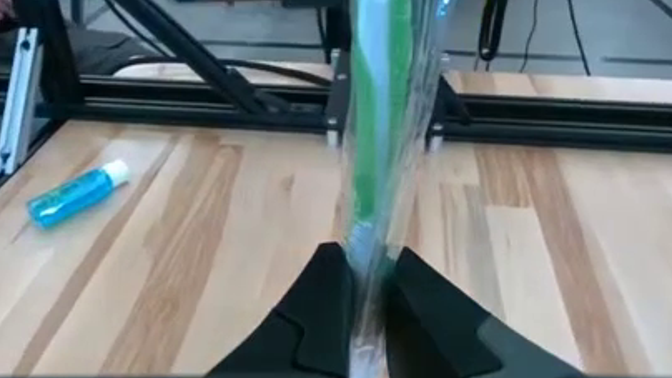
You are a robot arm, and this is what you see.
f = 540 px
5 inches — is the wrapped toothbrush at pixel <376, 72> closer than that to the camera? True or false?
true
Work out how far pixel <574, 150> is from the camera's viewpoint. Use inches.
22.1 inches
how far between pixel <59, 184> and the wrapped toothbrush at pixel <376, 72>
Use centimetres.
49.7 centimetres
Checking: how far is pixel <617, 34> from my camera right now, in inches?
120.8 inches
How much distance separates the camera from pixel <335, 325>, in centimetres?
7.1 centimetres
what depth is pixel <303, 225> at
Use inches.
18.2 inches
